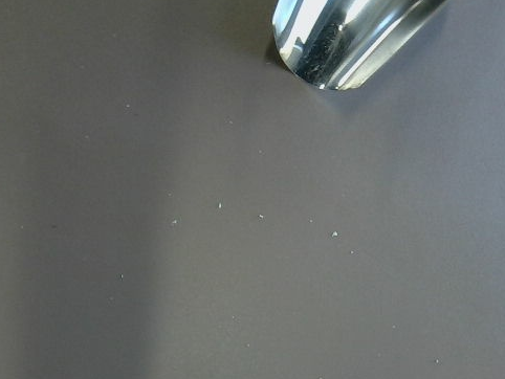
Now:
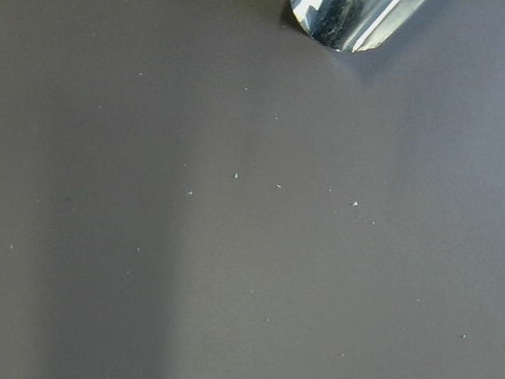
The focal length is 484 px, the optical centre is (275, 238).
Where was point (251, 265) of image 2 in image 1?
[234, 292]
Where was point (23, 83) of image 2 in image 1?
[10, 112]
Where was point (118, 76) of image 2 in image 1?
[105, 107]
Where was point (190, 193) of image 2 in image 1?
[174, 221]
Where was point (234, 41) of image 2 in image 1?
[219, 76]
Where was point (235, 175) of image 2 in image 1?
[219, 205]
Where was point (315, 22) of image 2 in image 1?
[300, 59]
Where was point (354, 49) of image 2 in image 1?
[337, 87]
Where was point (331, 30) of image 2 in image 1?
[314, 68]
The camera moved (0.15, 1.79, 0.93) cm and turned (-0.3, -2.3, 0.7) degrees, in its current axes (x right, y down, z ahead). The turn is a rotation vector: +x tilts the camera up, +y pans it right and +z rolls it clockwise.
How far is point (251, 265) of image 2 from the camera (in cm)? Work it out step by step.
Same point in image 1: (234, 292)
Lens distortion: small
Without the rotation = (234, 292) rotated by (0.3, 2.3, -0.7) degrees = (254, 290)
Parallax in y = 290 − 265 = 25 px
Pixels from centre = 290 − 238 = 52 px
Depth = (focal length × move down − pixels from centre × move ahead) / parallax = (484 × 1.79 − 52 × 0.93) / 25 = (866.36 − 48.36) / 25 = 818 / 25 = 32.7 cm
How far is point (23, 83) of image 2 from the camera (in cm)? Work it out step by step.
Same point in image 1: (10, 112)
Lens distortion: small
Without the rotation = (10, 112) rotated by (0.3, 2.3, -0.7) degrees = (33, 115)
Parallax in y = 115 − 83 = 32 px
Pixels from centre = 115 − 238 = -123 px
Depth = (focal length × move down − pixels from centre × move ahead) / parallax = (484 × 1.79 − (-123) × 0.93) / 32 = (866.36 − (-114.39)) / 32 = 980.75 / 32 = 30.6 cm
